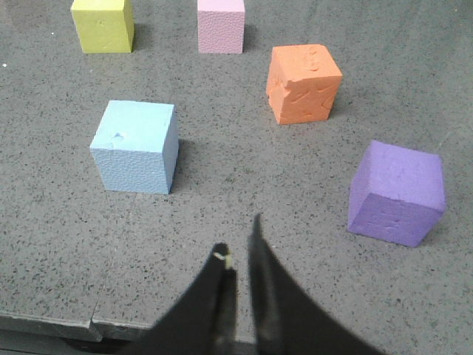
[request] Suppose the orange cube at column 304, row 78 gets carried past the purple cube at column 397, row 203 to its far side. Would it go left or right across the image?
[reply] right
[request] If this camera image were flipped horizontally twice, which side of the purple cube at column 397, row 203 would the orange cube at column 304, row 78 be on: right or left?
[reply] left
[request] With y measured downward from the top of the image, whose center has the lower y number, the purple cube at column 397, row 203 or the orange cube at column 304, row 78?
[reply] the orange cube
